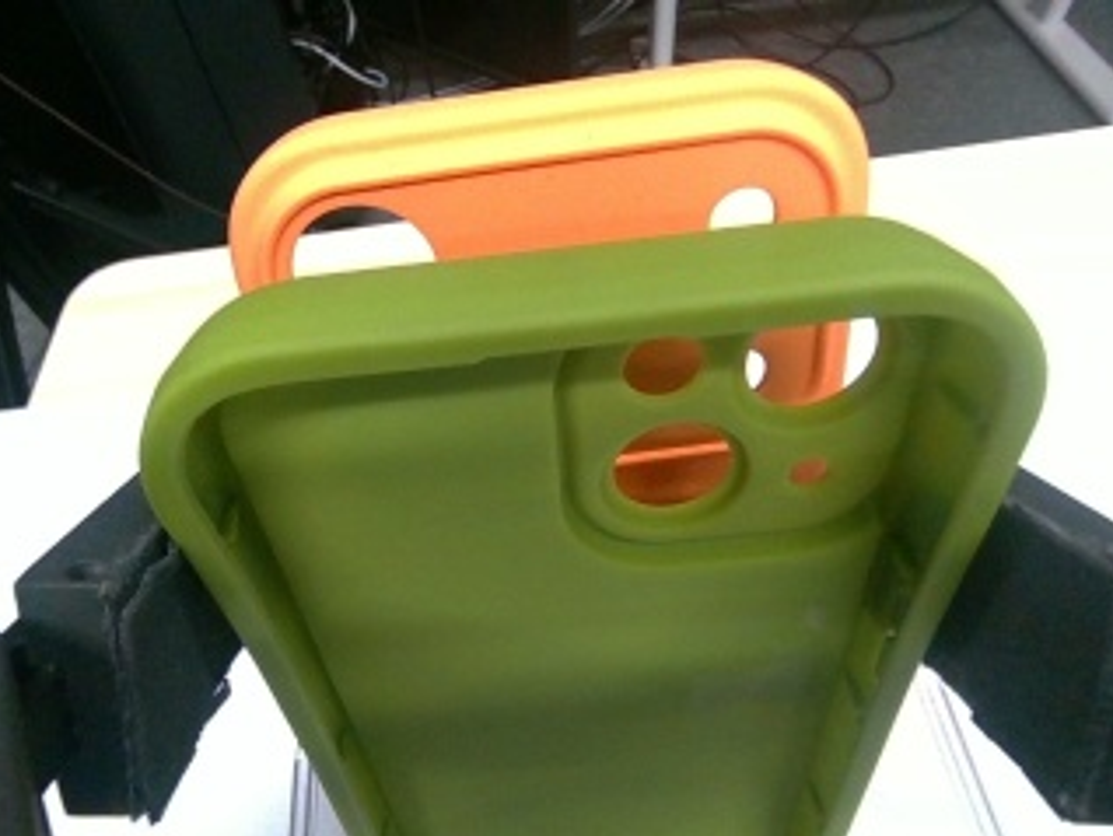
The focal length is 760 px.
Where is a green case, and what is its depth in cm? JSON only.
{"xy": [579, 655], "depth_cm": 8.5}
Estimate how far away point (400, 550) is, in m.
0.075
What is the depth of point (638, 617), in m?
0.081
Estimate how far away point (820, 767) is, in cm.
9.7
